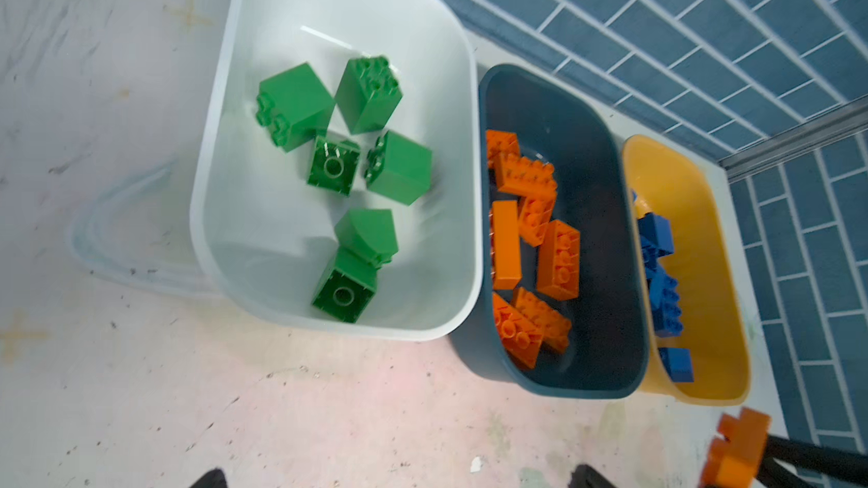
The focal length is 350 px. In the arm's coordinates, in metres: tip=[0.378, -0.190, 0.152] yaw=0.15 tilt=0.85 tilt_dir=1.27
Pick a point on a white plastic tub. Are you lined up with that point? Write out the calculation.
White plastic tub: at (322, 6)
Where the gripper would land, going straight down: (290, 429)
Gap right in the image ≈ -0.004 m
Gap up in the image ≈ 0.283 m
Image right, in the arm's axes = (cos(yaw), sin(yaw)) = (cos(0.15), sin(0.15)) = (0.989, 0.149)
Image up, in the arm's axes = (-sin(yaw), cos(yaw)) = (-0.149, 0.989)
Move = gap right · image right + gap up · image up = -0.004 · (0.989, 0.149) + 0.283 · (-0.149, 0.989) = (-0.046, 0.279) m
Target = tip + move = (0.378, -0.190) + (-0.046, 0.279) = (0.332, 0.089) m
Length of the move = √((-0.046)² + 0.279²) = 0.283 m
Lined up (within 0.02 m)? 0.283 ≥ 0.02, so no
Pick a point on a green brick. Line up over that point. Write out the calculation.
Green brick: at (294, 99)
Where the gripper would land, going straight down: (290, 429)
Gap right in the image ≈ -0.020 m
Gap up in the image ≈ 0.192 m
Image right, in the arm's axes = (cos(yaw), sin(yaw)) = (cos(0.15), sin(0.15)) = (0.989, 0.149)
Image up, in the arm's axes = (-sin(yaw), cos(yaw)) = (-0.149, 0.989)
Move = gap right · image right + gap up · image up = -0.020 · (0.989, 0.149) + 0.192 · (-0.149, 0.989) = (-0.048, 0.187) m
Target = tip + move = (0.378, -0.190) + (-0.048, 0.187) = (0.330, -0.003) m
Length of the move = √((-0.048)² + 0.187²) = 0.193 m
Already lined up (within 0.02 m)? 0.193 ≥ 0.02, so no
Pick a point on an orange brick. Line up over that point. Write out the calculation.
Orange brick: at (559, 249)
Where the gripper would land, going straight down: (290, 429)
Gap right in the image ≈ 0.229 m
Gap up in the image ≈ 0.136 m
Image right, in the arm's axes = (cos(yaw), sin(yaw)) = (cos(0.15), sin(0.15)) = (0.989, 0.149)
Image up, in the arm's axes = (-sin(yaw), cos(yaw)) = (-0.149, 0.989)
Move = gap right · image right + gap up · image up = 0.229 · (0.989, 0.149) + 0.136 · (-0.149, 0.989) = (0.206, 0.169) m
Target = tip + move = (0.378, -0.190) + (0.206, 0.169) = (0.584, -0.021) m
Length of the move = √(0.206² + 0.169²) = 0.266 m
Already lined up (within 0.02 m)? 0.266 ≥ 0.02, so no
